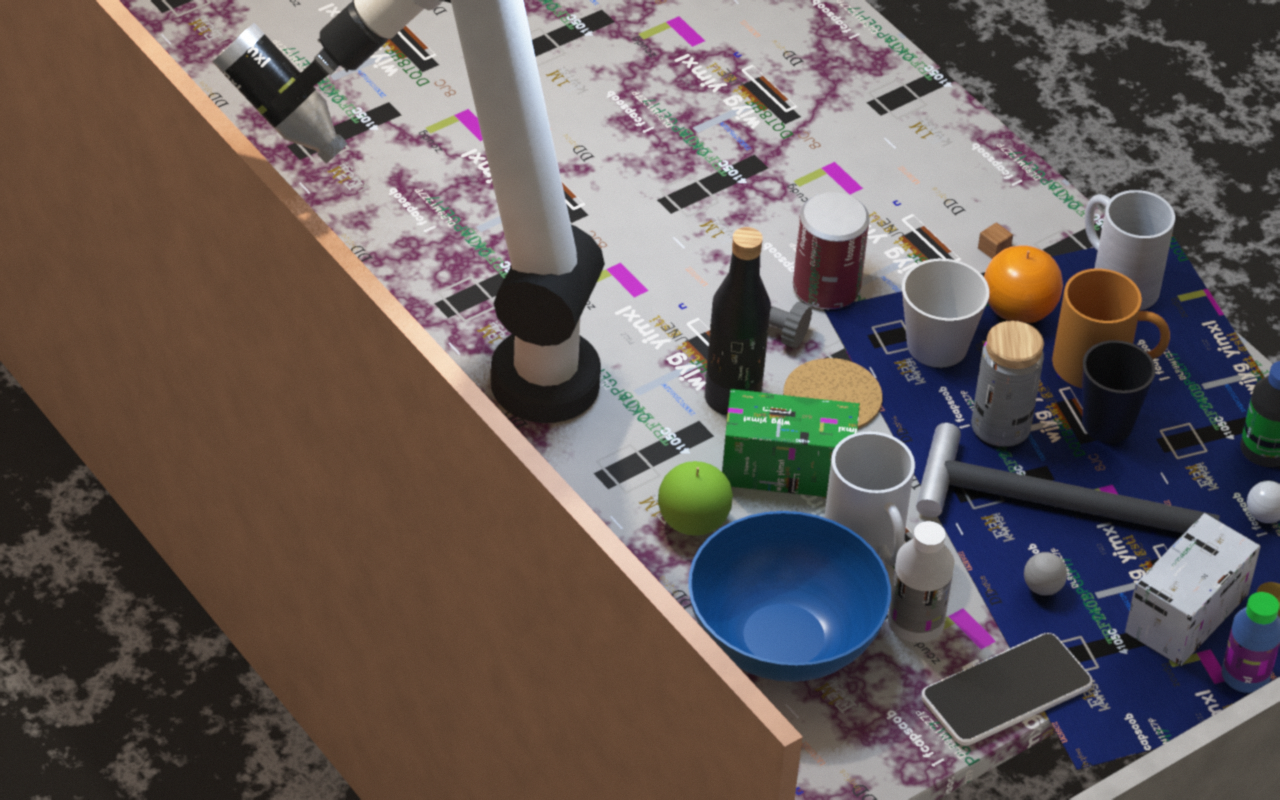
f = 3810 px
Please report the distance between the lens and pixel (936, 494). In metres, please.
~3.87 meters.

From the camera, how far is the mug at (1133, 238) in metres?
~4.02 meters.

Straight-line distance, pixel (231, 789) to the jar at (1008, 383) in metres?
~1.09 meters.

What depth does the camera see the jar at (1008, 383) at in metres?
~3.88 meters.

what is distance of the bottle at (921, 585) to the camera
In metres, please.
~3.70 meters.

Find the distance between pixel (1209, 537) and the camera. In metres, please.
~3.78 meters.

